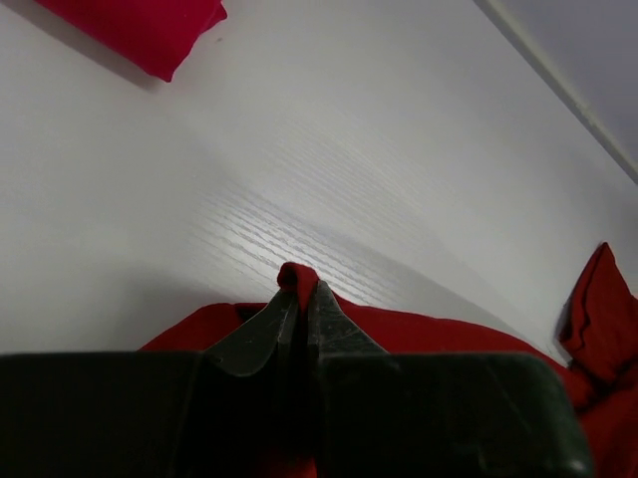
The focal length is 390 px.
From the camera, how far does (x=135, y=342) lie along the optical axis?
8.19 inches

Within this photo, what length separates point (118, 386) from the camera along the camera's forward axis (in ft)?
0.104

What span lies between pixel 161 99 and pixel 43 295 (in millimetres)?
122

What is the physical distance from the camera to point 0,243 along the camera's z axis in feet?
0.606

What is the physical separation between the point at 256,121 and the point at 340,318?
0.596ft

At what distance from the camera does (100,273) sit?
203 millimetres

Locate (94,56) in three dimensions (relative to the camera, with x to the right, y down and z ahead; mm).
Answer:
(-123, -102, 208)

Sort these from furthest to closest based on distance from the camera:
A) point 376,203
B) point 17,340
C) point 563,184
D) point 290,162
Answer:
1. point 563,184
2. point 376,203
3. point 290,162
4. point 17,340

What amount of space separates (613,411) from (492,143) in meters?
0.301

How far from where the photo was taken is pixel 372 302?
27.9cm

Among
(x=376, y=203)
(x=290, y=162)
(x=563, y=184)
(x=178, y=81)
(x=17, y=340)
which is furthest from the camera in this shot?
(x=563, y=184)

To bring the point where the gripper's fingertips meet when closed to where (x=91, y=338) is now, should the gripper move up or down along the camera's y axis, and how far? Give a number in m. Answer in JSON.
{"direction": "down", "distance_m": 0.032}

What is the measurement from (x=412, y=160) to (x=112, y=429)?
29.9cm

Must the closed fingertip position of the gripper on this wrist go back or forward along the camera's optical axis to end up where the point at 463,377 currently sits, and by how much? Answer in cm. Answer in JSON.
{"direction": "back", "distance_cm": 11.7}

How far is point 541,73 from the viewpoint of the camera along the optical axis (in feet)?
1.312

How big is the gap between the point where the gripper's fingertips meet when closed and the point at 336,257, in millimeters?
120

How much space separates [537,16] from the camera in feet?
1.249

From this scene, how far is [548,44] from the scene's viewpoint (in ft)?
1.313

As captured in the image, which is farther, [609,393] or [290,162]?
[609,393]

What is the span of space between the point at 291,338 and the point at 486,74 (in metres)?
0.347

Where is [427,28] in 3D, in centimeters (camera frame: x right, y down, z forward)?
(8.7, -17.9, 32.0)

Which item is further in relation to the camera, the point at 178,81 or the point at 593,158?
the point at 593,158

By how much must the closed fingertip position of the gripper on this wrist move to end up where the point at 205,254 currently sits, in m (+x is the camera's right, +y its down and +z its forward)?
(-0.062, -0.010, 0.079)

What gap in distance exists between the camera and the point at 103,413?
3.0cm

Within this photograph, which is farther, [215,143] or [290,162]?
[290,162]

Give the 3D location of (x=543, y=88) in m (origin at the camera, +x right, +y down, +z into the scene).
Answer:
(0.223, -0.157, 0.388)

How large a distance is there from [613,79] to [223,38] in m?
0.404
